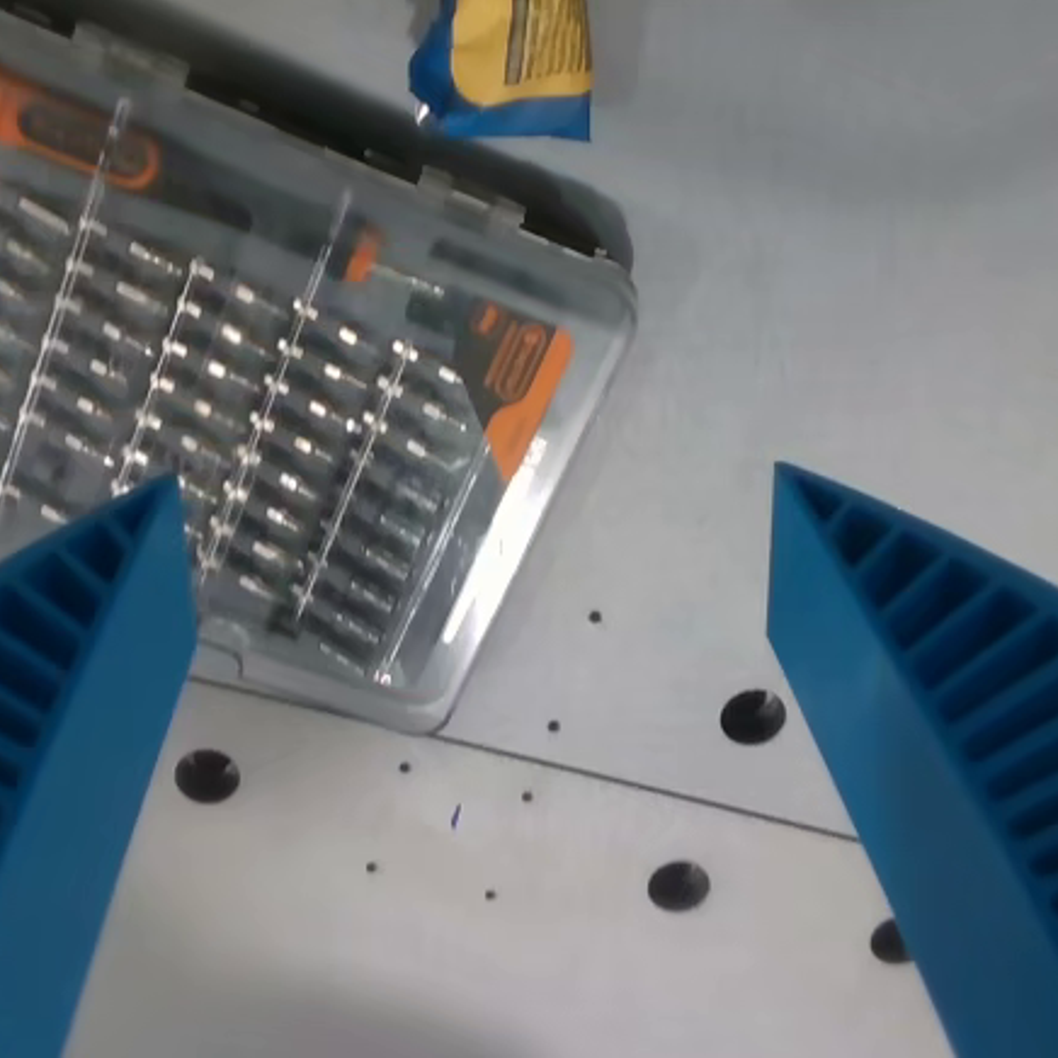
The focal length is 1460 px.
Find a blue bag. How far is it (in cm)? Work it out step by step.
Location: (515, 20)
Endpoints: (440, 7), (587, 20)
Apparent span = sqrt((587 - 440)^2 + (20 - 7)^2) = 148 px
Actual span: about 3.1 cm
Depth = focal length * actual span / apparent span = 1460 * 3.1 / 148 = 30.6 cm
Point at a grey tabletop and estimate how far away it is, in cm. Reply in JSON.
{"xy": [920, 258], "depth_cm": 35.3}
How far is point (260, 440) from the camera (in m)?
0.349
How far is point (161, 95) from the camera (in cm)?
31.9
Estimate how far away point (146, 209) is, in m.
0.326
